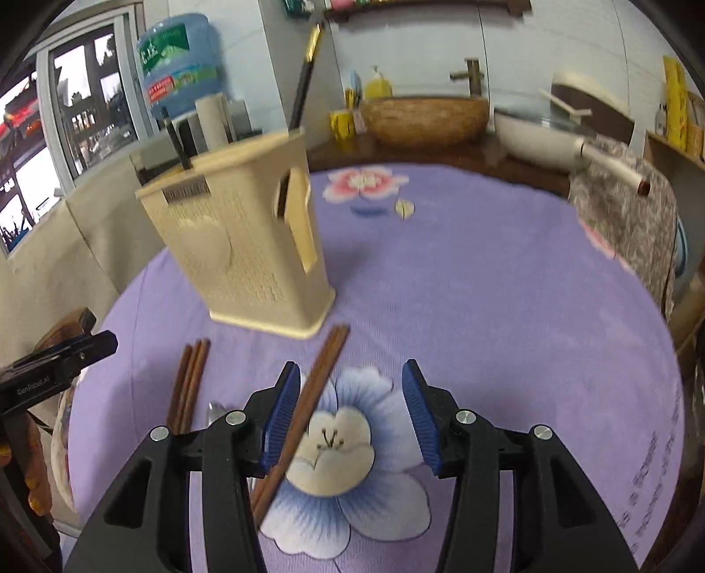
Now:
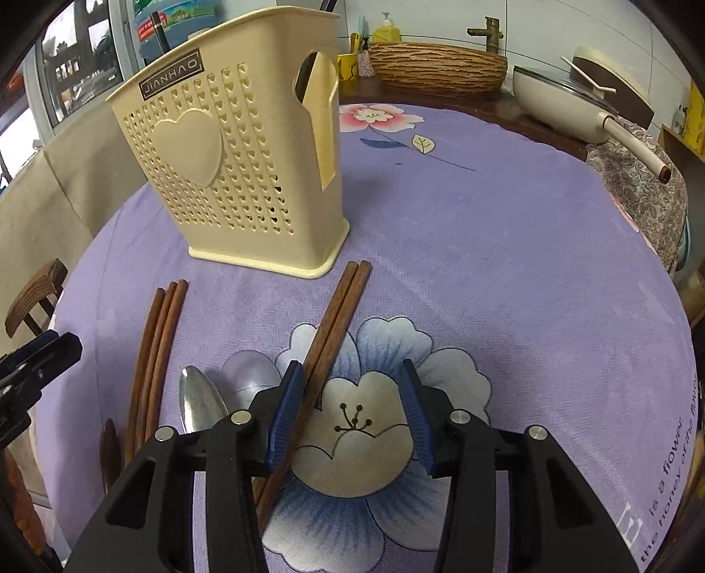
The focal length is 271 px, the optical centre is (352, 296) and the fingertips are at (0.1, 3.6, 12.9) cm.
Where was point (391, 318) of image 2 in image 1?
[362, 367]
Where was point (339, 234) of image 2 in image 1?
[325, 302]
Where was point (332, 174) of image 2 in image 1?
[314, 259]
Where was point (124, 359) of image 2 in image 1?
[157, 397]
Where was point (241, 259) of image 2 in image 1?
[251, 323]
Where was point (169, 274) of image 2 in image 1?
[194, 332]
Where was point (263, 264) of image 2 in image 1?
[267, 328]
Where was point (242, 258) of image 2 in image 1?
[251, 322]
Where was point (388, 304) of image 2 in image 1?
[361, 356]
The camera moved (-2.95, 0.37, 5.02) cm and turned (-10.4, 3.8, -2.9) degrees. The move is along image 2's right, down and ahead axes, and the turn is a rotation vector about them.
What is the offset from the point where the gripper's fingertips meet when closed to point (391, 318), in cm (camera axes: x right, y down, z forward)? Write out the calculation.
Match in image 1: (362, 367)
Lens distortion: small
Without the rotation = (362, 367) rotated by (10.4, -3.8, 2.9) degrees = (342, 316)
Disparity in x = 342 - 391 = -49 px
Pixels from centre = 342 - 352 = -10 px
Depth = (focal length * move right - pixels from centre * move ahead) / disparity = (271 * (-2.95) - (-10) * 5.02) / (-49) = (-799.45 - (-50.2)) / (-49) = -749.25 / (-49) = 15.3 cm
Right of the camera = (x - centre x) * depth / focal length = (391 - 352) * 15.3 / 271 = 2.2 cm
Down from the camera = (y - centre y) * depth / focal length = (318 - 296) * 15.3 / 271 = 1.2 cm
Offset = (right, down, depth) - fingertips = (2.2, 1.2, 15.3) - (0.1, 3.6, 12.9) = (2.1, -2.4, 2.4) cm
Between the fingers? no
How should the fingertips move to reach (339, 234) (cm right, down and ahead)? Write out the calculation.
Match in image 1: (325, 302)
Lens distortion: small
Without the rotation = (325, 302) rotated by (10.4, -3.8, 2.9) degrees = (307, 250)
Disparity in x = 307 - 339 = -32 px
Pixels from centre = 307 - 352 = -45 px
Depth = (focal length * move right - pixels from centre * move ahead) / disparity = (271 * (-2.95) - (-45) * 5.02) / (-32) = (-799.45 - (-225.9)) / (-32) = -573.55 / (-32) = 17.9 cm
Right of the camera = (x - centre x) * depth / focal length = (339 - 352) * 17.9 / 271 = -0.9 cm
Down from the camera = (y - centre y) * depth / focal length = (234 - 296) * 17.9 / 271 = -4.1 cm
Offset = (right, down, depth) - fingertips = (-0.9, -4.1, 17.9) - (0.1, 3.6, 12.9) = (-1.0, -7.7, 5.0) cm
Between the fingers? no
